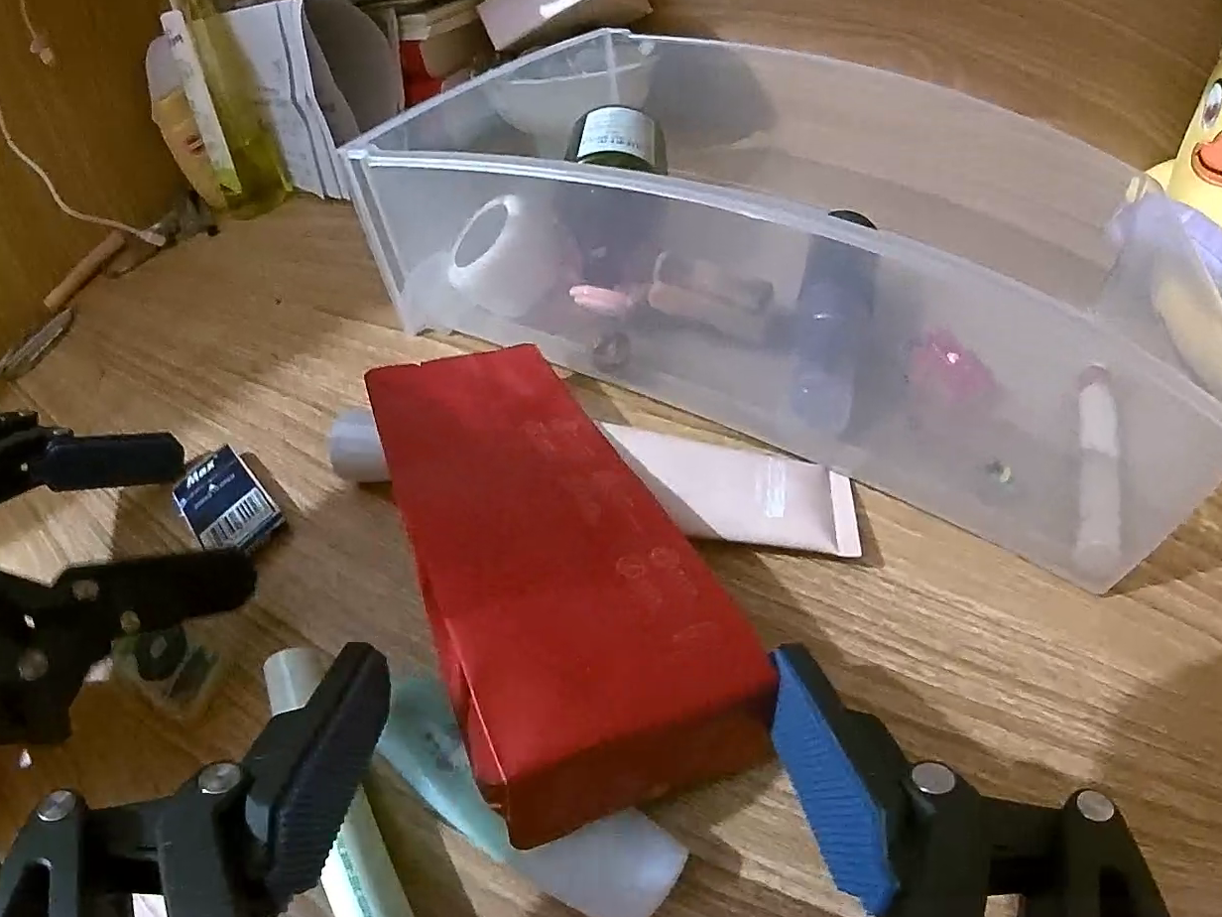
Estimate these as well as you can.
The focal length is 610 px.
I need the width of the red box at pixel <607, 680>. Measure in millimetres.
53 millimetres
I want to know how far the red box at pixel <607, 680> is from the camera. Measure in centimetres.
9.9 centimetres
